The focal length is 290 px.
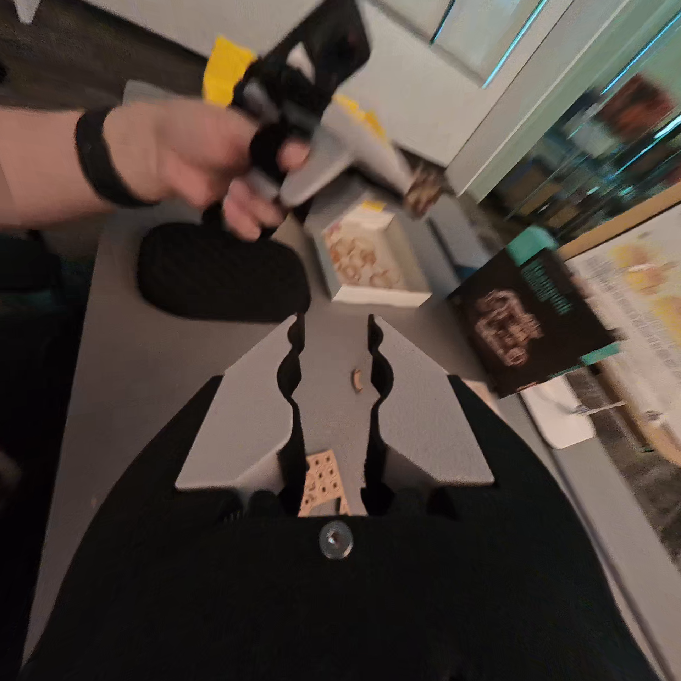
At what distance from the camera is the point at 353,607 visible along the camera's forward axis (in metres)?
0.043

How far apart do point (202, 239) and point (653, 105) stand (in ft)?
14.467

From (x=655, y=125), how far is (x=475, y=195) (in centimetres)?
159.8

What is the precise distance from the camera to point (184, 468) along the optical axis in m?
0.066

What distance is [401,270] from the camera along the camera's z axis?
0.510 meters

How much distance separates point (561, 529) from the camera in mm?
55

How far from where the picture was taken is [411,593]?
44 millimetres

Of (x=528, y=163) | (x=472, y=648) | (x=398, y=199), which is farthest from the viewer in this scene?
(x=528, y=163)

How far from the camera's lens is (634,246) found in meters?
0.398

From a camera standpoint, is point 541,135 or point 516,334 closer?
point 516,334

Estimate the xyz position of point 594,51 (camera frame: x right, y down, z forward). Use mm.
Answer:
(2116, -2405, 2375)

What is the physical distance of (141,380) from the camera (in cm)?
24.8

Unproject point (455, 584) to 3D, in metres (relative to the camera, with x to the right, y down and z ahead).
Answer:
(0.018, 0.038, 0.045)

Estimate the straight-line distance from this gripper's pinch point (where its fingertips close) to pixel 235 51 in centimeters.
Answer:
52.3

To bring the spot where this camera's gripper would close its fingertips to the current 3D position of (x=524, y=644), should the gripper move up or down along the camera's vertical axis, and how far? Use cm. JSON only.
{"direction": "down", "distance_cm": 5.5}

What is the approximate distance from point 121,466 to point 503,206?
4.445 metres

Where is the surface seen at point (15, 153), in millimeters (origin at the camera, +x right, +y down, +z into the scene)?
(-238, -137, 209)

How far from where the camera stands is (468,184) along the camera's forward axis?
3.083 m

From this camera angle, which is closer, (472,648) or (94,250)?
(472,648)

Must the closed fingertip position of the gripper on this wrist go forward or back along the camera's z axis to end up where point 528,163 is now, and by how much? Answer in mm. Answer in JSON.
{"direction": "forward", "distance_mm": 2968}

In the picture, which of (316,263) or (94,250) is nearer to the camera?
(316,263)

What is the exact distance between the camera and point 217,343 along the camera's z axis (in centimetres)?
29.5

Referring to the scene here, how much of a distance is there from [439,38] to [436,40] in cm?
3.2

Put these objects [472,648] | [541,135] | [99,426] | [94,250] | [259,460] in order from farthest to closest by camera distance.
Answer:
[541,135] > [94,250] > [99,426] > [259,460] > [472,648]

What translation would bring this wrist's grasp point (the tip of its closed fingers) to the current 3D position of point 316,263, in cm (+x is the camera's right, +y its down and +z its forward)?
(-3.3, -10.1, 27.1)

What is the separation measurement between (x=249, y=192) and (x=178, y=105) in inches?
2.59

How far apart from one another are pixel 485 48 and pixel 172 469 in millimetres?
3715
